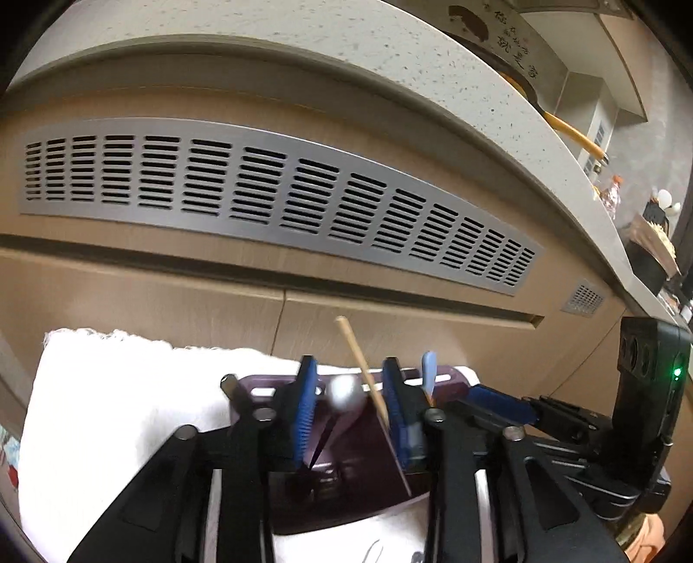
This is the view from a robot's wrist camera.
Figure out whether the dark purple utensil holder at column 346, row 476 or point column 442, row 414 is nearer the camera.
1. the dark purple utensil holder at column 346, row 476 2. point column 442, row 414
2

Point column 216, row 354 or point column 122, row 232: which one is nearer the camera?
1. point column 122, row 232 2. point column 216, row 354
1

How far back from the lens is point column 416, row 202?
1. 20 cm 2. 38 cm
1

